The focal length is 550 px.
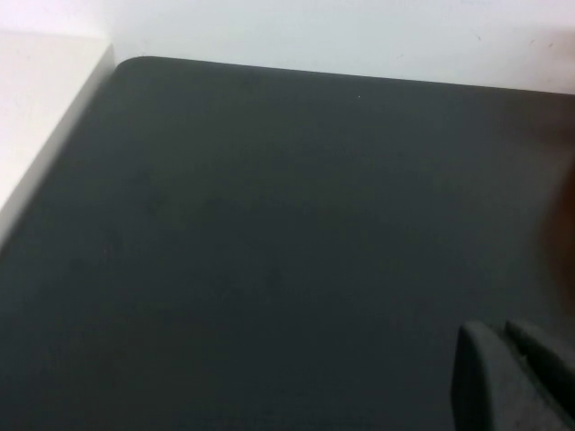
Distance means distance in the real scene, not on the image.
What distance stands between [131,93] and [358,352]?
344 millimetres

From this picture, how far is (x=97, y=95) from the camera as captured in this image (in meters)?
0.52

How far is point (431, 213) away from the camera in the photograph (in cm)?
42.5

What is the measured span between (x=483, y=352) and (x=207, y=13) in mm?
530

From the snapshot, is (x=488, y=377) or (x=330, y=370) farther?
(x=330, y=370)

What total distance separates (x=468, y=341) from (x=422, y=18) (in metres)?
0.51

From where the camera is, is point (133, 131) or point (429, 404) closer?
point (429, 404)

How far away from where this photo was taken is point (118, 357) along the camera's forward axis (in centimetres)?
31.0

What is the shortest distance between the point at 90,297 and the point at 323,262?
0.15m

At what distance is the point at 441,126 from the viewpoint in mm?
525

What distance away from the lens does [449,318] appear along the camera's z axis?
13.72 inches

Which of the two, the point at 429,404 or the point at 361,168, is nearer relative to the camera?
the point at 429,404

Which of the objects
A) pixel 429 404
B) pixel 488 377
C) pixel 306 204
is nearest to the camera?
pixel 488 377

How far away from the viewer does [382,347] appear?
0.33 m

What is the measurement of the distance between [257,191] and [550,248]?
0.22m

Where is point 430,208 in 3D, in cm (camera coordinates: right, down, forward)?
(11.1, -0.6, 43.0)

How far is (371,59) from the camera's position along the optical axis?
0.58 metres

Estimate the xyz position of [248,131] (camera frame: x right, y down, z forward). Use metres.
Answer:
(-0.035, -0.076, 0.496)

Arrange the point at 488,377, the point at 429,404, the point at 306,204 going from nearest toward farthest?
the point at 488,377 < the point at 429,404 < the point at 306,204

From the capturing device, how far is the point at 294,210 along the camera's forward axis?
416 mm

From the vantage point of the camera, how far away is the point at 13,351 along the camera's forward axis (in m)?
0.31

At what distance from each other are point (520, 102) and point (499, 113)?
0.04 metres

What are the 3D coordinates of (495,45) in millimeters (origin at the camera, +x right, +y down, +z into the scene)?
(211, -173, 565)
